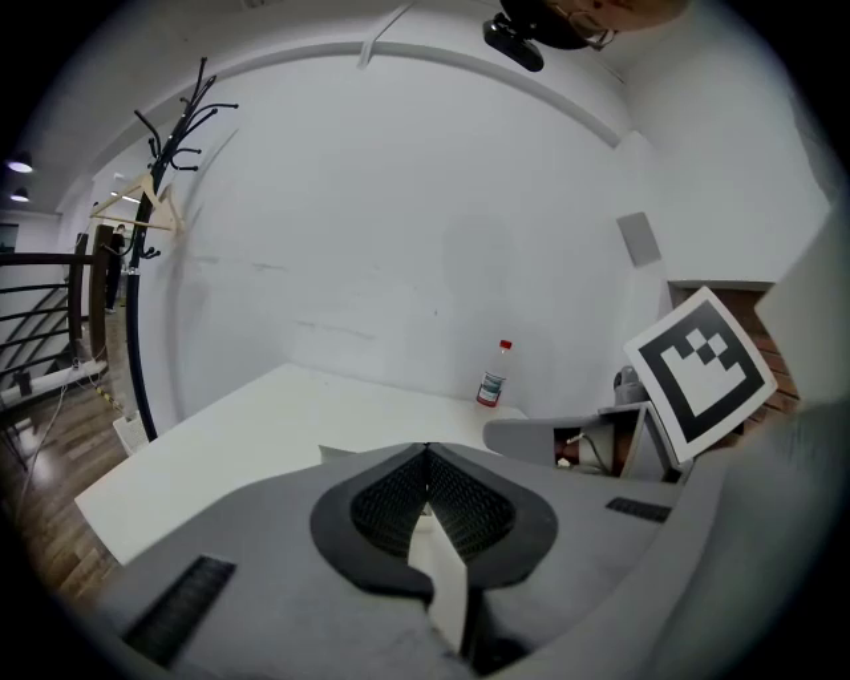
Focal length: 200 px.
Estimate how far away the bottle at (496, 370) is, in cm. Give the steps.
Physical size ≈ 20.0 cm
Opposite edges: (485, 405), (507, 340)
Size in pixels = √((507 − 485)² + (405 − 340)²) = 69 px
Distance from the camera = focal length × physical size ÷ size in pixels = 200 × 20.0 ÷ 69 = 58.0 cm
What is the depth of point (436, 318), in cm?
61.8
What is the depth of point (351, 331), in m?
0.60
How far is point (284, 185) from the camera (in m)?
0.51
